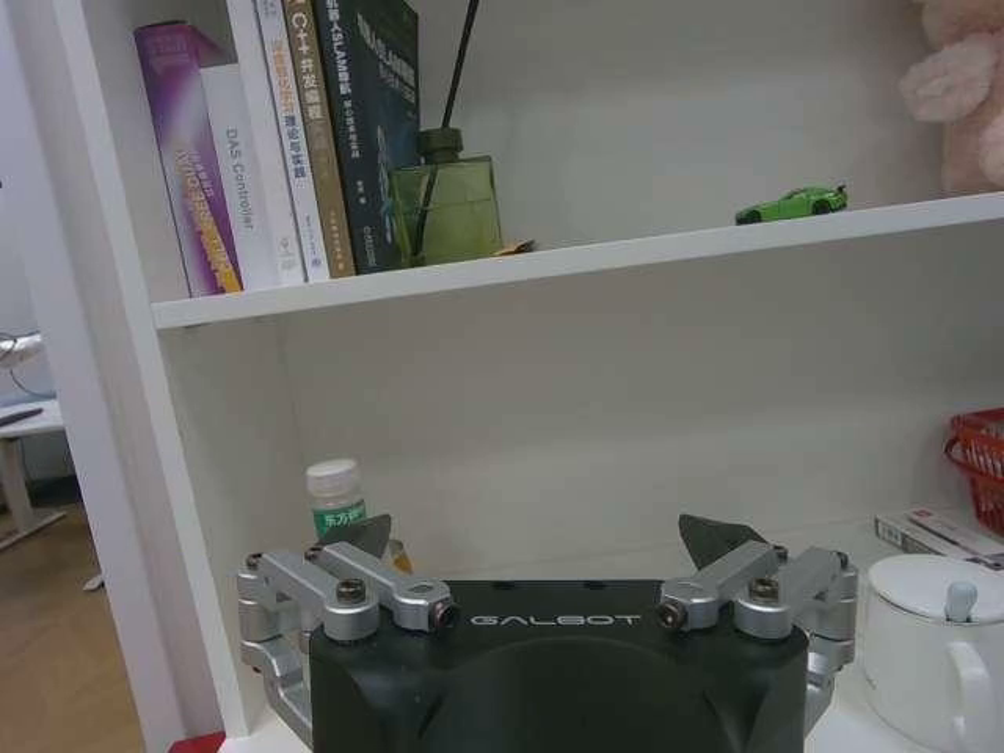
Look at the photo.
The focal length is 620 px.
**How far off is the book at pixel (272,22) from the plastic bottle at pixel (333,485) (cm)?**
about 34.5 cm

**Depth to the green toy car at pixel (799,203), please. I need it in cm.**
about 47.5 cm

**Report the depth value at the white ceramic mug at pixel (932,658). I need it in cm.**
about 37.9 cm

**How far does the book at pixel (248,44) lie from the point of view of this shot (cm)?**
about 44.8 cm

